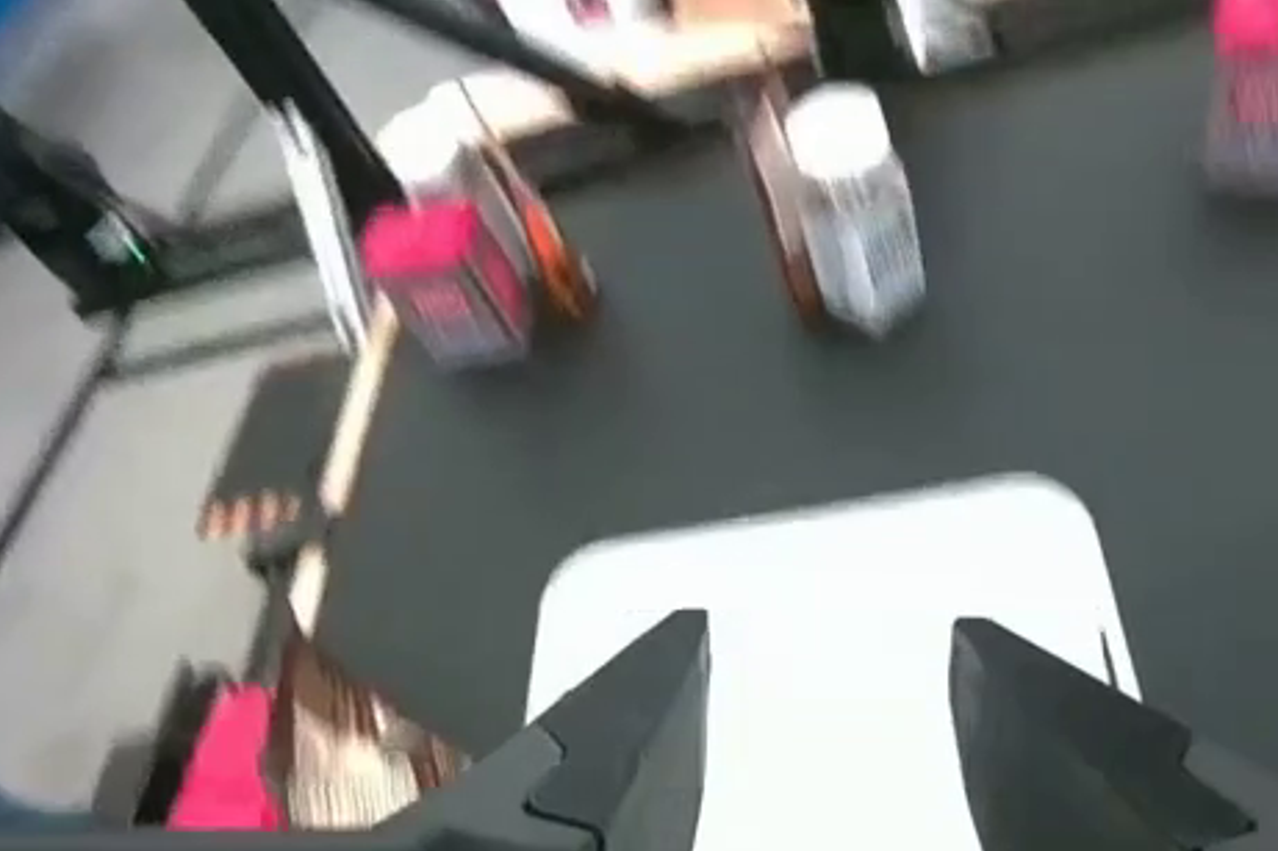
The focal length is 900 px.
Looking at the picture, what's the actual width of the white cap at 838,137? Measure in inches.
1.7 in, roughly.
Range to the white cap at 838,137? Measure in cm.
40.9 cm or so.
